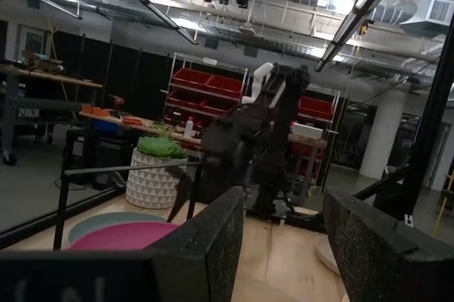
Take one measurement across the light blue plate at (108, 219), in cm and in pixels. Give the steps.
Actual span ≈ 15.2 cm
Edges: (69, 233), (149, 214)
Apparent span = √((149 − 69)² + (233 − 214)²) = 82 px
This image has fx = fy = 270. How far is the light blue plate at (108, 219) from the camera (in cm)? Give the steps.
Depth = focal length × actual span / apparent span = 270 × 15.2 / 82 = 50.0 cm
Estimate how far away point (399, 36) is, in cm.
386.6
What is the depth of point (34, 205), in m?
2.091
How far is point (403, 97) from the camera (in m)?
4.599
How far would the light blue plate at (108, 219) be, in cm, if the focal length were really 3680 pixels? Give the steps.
Depth = focal length × actual span / apparent span = 3680 × 15.2 / 82 = 682.1 cm
